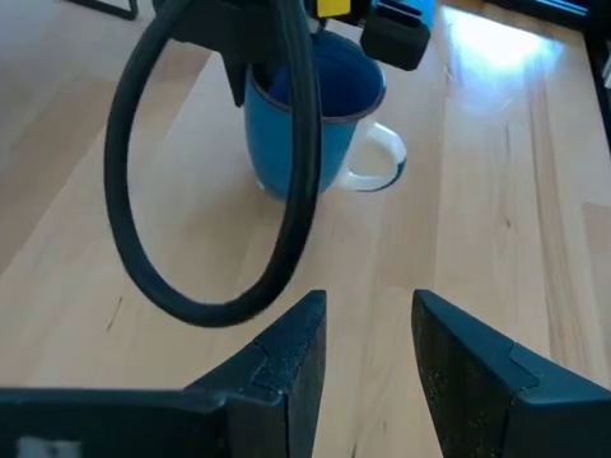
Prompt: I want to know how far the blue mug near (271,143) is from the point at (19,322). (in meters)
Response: Just about 0.189 meters.

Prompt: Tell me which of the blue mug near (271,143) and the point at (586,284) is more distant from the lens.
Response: The point at (586,284).

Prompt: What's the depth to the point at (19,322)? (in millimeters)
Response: The camera is 258 millimeters from the point at (19,322).

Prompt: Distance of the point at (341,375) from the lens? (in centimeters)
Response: Close to 26.8 centimeters.

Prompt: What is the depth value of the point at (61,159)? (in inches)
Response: Looks like 12.6 inches.

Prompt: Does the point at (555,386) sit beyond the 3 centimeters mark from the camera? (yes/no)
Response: Yes

